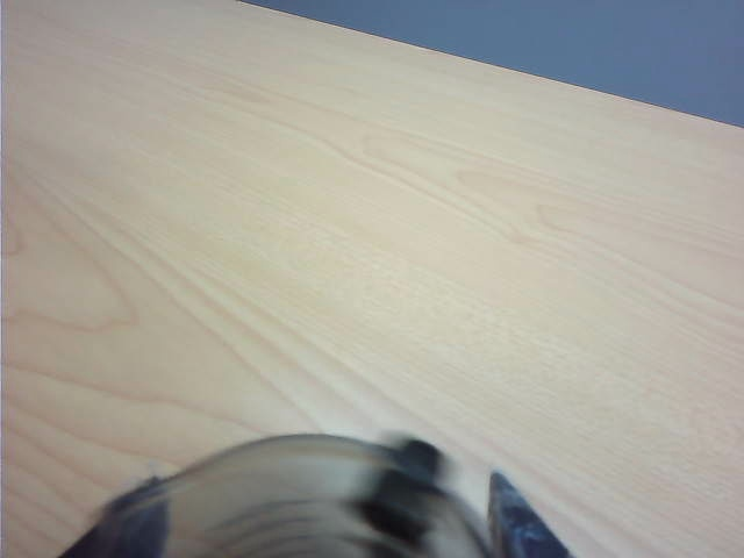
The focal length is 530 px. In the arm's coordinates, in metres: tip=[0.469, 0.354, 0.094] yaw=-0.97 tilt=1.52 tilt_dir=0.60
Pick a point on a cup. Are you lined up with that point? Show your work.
Cup: pixel (291, 500)
Where the gripper would land if lowered vertically: below the picture
Error right in the picture ≈ -0.012 m
Error up in the picture ≈ 0.024 m
Picture right, in the arm's axes = (cos(yaw), sin(yaw)) = (cos(-0.97), sin(-0.97)) = (0.565, -0.825)
Picture up, in the arm's axes = (-sin(yaw), cos(yaw)) = (0.825, 0.565)
Move = error right × picture right + error up × picture up = -0.012 × (0.565, -0.825) + 0.024 × (0.825, 0.565) = (0.013, 0.023) m
Goal = tip + move = (0.469, 0.354) + (0.013, 0.023) = (0.482, 0.377) m
Distance to move = √(0.013² + 0.023²) = 0.026 m
Lined up (within 0.02 m)? 0.026 ≥ 0.02, so no
